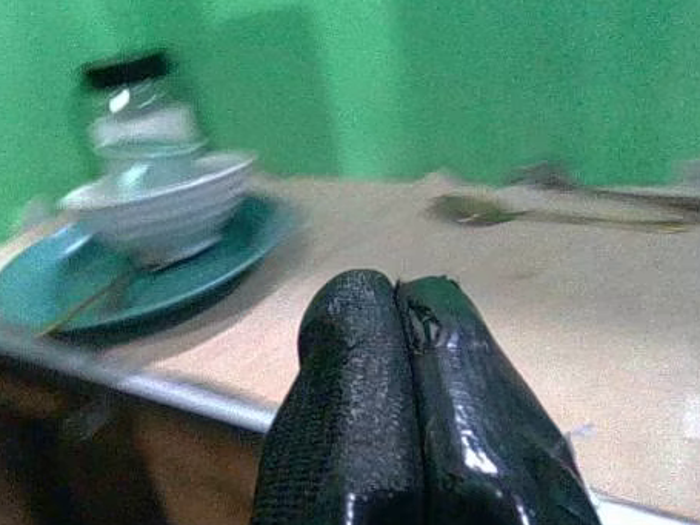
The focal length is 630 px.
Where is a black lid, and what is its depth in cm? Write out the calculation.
Pixel: (148, 65)
Opposite edges: (85, 78), (168, 60)
Span in pixels = sqrt((168 - 85)^2 + (78 - 60)^2) = 85 px
Real span ≈ 8.3 cm
Depth = focal length * real span / span in pixels = 630 * 8.3 / 85 = 61.5 cm
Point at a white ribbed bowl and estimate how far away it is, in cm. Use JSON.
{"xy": [162, 224], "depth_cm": 45.9}
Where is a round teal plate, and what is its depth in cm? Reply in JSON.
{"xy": [59, 270], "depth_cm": 51.7}
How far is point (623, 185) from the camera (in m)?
0.508
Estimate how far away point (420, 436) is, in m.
0.065
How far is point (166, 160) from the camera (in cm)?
47.6
